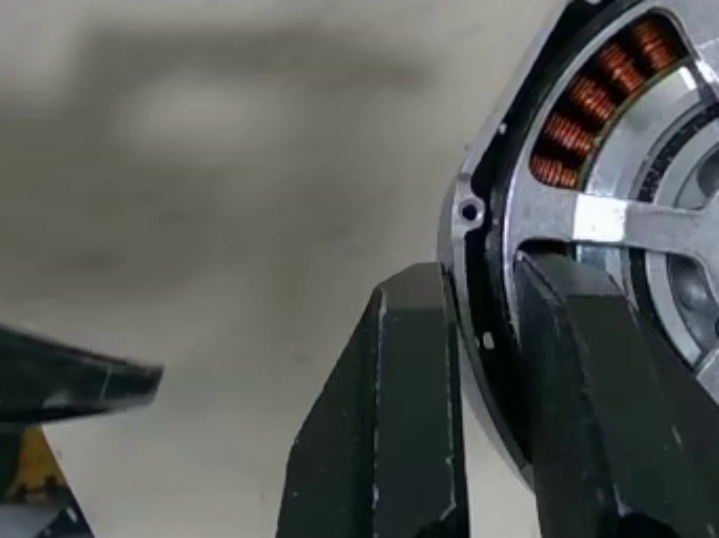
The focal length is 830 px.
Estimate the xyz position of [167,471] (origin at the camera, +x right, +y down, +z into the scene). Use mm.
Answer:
(-36, 38, 160)

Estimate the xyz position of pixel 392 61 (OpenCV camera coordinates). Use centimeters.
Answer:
(0.7, -4.4, 17.1)

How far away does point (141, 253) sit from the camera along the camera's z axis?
6.80 inches

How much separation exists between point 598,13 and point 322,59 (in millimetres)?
83

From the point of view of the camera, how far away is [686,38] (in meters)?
0.098

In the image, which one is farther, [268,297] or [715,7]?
[268,297]

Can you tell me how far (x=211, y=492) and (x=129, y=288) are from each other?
4.4cm

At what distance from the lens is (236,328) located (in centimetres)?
16.4

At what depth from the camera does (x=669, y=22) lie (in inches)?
3.96

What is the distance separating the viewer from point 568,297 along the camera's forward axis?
0.082 m

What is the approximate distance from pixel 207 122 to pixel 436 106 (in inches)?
1.94

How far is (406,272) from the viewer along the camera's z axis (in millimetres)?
93

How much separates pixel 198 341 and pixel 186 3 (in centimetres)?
7.7

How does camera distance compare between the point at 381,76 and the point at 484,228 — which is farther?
the point at 381,76

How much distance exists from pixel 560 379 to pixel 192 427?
0.100 metres

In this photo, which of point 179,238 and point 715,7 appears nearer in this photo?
point 715,7

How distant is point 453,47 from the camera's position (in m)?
0.169

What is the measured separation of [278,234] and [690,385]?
107 millimetres

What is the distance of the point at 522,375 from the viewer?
97 millimetres

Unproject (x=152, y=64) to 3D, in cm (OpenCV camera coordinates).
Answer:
(-4.6, -4.6, 18.2)

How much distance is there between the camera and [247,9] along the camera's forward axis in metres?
0.180
